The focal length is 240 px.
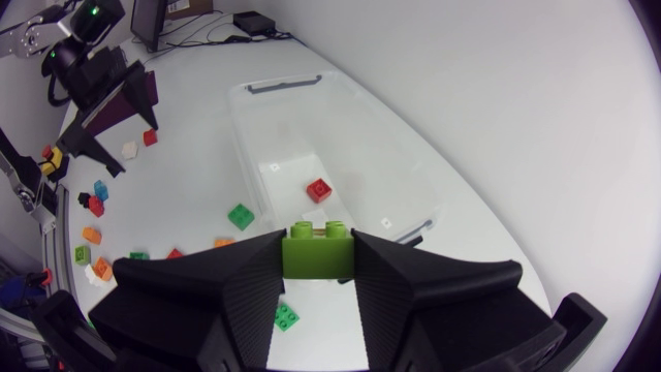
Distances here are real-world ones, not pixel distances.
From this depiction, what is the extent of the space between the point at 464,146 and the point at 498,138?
96mm

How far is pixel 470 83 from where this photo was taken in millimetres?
413

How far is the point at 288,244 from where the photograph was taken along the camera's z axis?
0.311ft

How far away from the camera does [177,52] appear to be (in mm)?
714

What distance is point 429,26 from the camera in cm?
42.5

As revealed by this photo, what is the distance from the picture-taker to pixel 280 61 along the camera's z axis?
0.707m

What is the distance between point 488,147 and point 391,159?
323mm

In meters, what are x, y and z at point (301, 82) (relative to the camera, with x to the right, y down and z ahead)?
(-0.032, -0.145, 0.350)

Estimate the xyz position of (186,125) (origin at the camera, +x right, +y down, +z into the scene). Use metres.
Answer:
(-0.318, -0.115, 0.482)

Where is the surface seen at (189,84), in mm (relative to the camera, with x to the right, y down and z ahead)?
(-391, -268, 584)

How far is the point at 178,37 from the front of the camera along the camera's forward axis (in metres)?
0.811

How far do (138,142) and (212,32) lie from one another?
71.0 cm

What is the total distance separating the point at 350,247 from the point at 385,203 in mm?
240

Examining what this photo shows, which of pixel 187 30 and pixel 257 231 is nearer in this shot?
pixel 257 231

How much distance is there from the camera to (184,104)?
0.526 meters

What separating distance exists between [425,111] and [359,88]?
0.704ft

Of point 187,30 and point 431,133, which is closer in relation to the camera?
point 431,133

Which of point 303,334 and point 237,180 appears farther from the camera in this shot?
point 237,180

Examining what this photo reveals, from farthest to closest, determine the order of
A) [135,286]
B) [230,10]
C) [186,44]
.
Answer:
[230,10], [186,44], [135,286]

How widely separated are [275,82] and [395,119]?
37.8cm

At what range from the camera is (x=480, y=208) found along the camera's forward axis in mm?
460

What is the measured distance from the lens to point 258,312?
0.061 metres

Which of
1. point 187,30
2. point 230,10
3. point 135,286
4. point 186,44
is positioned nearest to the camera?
point 135,286
